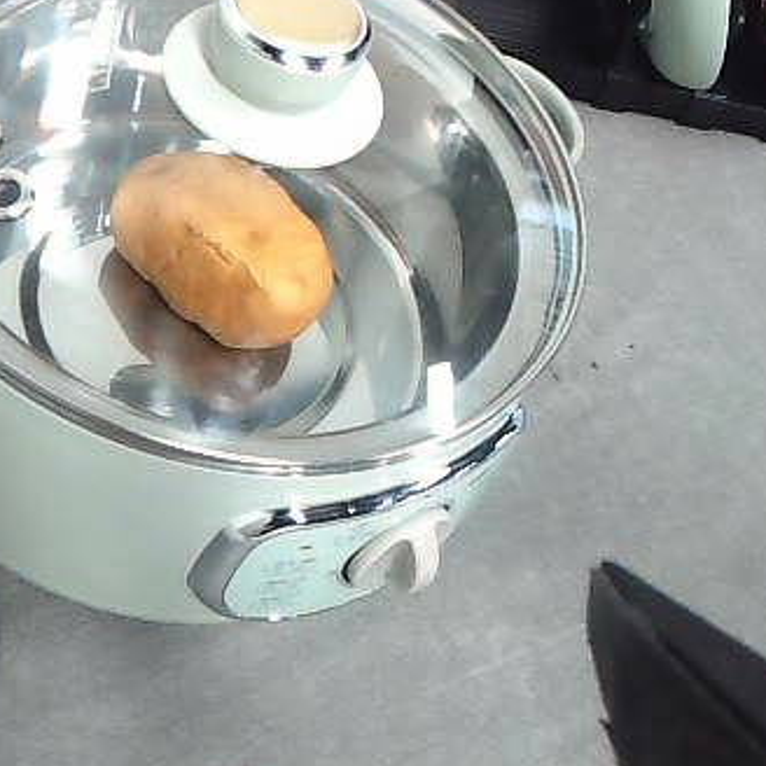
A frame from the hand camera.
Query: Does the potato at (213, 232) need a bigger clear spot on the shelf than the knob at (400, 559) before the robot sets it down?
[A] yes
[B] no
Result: [A]
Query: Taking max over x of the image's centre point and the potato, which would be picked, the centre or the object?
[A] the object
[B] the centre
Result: [B]
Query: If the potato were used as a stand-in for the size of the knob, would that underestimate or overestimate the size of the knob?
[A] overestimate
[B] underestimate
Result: [A]
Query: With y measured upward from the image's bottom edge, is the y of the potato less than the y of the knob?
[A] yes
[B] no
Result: [B]
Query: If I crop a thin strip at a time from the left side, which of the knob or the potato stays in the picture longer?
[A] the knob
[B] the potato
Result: [A]
